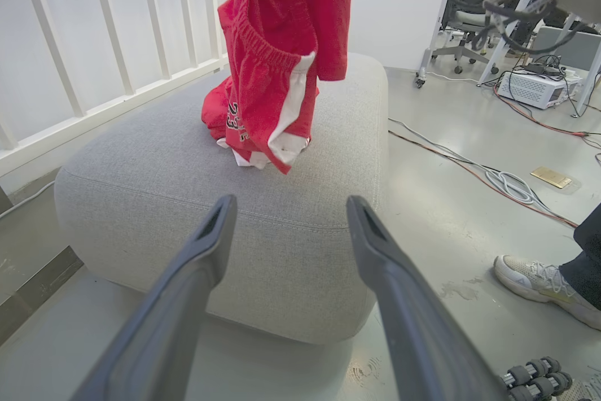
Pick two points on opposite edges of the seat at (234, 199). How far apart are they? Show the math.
Real size ~ 50.9 cm
Edges: (54, 199), (385, 199)
Size in pixels = 385 - 54 = 331 px
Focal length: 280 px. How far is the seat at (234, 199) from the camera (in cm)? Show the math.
Depth = focal length * real size / size in pixels = 280 * 50.9 / 331 = 43.1 cm
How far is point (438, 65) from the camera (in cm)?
275.2
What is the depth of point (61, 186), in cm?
41.6
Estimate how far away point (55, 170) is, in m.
0.847
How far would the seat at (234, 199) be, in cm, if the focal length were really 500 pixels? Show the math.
Depth = focal length * real size / size in pixels = 500 * 50.9 / 331 = 76.9 cm
